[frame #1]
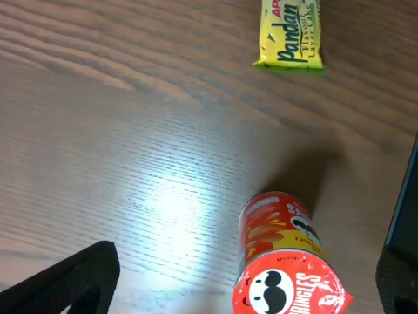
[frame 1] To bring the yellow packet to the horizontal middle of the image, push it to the left.
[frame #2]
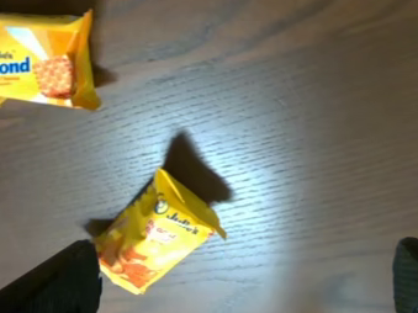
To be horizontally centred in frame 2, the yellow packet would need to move right.
